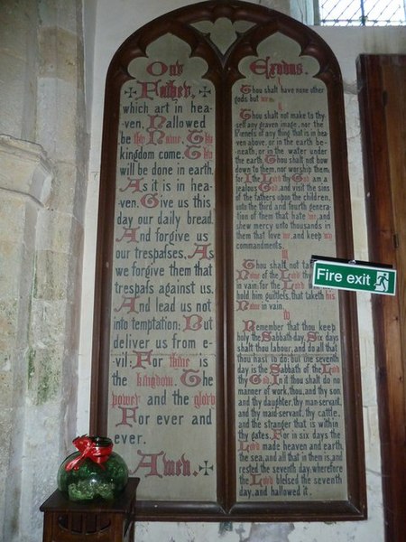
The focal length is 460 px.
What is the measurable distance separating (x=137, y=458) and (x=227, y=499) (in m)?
0.51

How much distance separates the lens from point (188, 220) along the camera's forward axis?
2.67 meters

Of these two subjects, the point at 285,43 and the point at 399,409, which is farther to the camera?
the point at 285,43

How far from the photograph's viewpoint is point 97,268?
2.61m

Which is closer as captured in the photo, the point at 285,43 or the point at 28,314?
the point at 28,314

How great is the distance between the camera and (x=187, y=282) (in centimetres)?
260

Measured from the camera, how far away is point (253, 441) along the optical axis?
8.04ft

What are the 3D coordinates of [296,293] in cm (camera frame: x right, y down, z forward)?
(52, 12, 259)

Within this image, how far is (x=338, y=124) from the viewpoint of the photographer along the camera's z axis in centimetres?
280

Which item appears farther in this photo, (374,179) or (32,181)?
(374,179)

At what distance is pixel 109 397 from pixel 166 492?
1.87 feet

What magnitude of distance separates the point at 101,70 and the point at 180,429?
223 cm

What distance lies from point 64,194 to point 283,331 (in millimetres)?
1392

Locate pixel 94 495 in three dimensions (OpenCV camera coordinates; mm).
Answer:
(-433, 893, 1848)

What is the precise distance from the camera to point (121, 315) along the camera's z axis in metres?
2.57

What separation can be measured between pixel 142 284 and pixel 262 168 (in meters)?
0.98

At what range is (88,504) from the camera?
1824 millimetres

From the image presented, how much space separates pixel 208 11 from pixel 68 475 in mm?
2792

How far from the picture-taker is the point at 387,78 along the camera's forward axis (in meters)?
2.81

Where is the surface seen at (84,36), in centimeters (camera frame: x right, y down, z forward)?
(-70, -137, 272)

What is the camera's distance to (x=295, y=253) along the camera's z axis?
263cm
